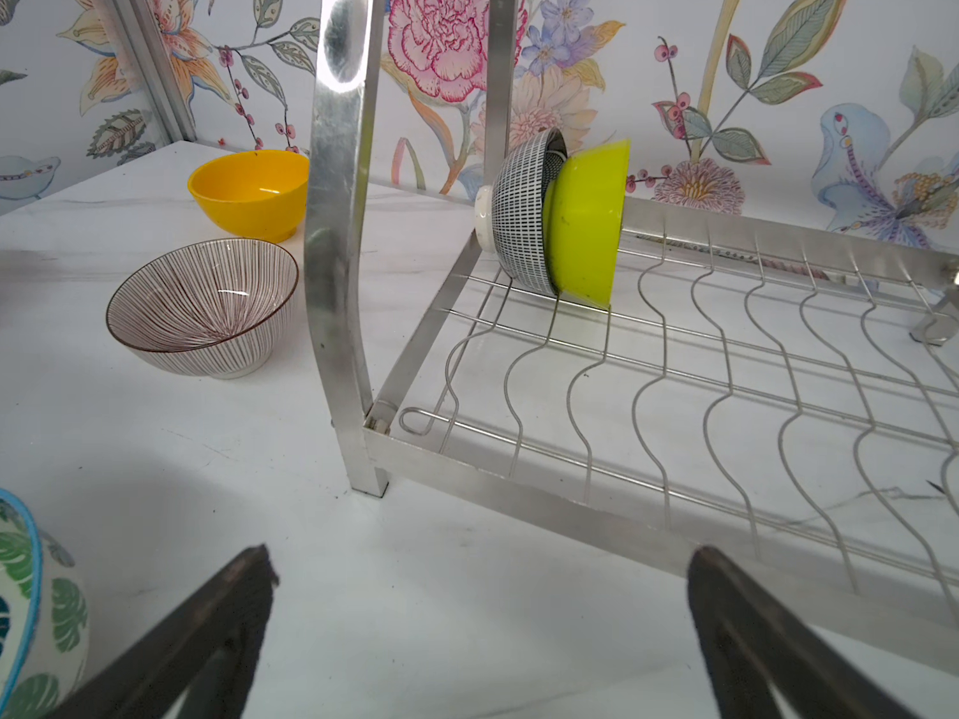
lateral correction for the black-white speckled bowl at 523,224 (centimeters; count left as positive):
-3.5
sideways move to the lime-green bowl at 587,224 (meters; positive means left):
-0.074
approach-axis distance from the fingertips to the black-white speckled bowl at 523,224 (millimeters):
212
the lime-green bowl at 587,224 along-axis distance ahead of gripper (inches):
8.1
